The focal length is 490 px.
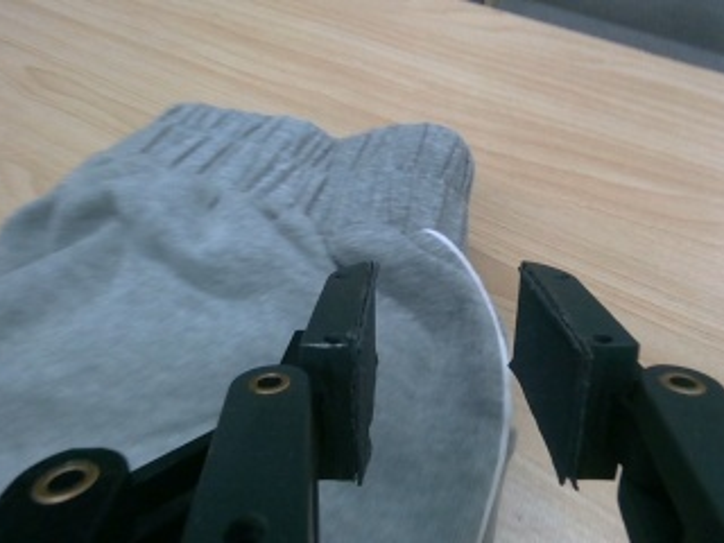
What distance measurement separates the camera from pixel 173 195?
21.6cm

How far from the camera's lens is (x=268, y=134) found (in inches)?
9.39

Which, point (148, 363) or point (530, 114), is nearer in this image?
point (148, 363)

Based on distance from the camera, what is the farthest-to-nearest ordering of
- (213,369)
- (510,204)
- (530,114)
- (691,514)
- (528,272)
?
(530,114) → (510,204) → (213,369) → (528,272) → (691,514)

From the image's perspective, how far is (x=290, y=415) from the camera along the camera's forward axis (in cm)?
6.3

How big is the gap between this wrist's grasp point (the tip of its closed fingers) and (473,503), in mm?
60

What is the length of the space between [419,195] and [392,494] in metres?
0.11

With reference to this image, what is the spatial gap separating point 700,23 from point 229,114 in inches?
61.80

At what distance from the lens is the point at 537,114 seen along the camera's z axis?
247 millimetres

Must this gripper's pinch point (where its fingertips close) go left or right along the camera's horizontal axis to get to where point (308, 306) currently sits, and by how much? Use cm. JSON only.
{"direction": "left", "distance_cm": 3.8}

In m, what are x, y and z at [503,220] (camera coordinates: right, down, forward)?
(0.062, -0.022, 0.211)

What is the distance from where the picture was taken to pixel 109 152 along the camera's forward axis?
243 millimetres

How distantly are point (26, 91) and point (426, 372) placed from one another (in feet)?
0.86

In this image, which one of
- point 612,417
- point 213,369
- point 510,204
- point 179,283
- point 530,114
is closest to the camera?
point 612,417

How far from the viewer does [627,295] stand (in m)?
0.19

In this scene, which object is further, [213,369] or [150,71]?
[150,71]

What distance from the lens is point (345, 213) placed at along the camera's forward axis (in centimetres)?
20.0

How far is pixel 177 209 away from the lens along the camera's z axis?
211 mm

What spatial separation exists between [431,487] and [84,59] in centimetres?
29.4

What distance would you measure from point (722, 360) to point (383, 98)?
196 mm

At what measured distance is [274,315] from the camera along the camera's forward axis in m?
0.18

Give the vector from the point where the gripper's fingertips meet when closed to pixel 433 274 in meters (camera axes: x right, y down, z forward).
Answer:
(0.007, -0.005, 0.066)

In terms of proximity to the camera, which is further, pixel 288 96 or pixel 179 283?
pixel 288 96

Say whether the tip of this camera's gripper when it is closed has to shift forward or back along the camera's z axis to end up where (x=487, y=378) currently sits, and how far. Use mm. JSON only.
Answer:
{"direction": "forward", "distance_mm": 48}

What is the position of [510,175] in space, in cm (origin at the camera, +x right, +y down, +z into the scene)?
(7.0, -4.5, 22.5)

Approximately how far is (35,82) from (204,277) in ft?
0.59

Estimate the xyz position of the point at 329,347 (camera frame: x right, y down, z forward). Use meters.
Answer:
(-0.005, 0.011, 0.074)
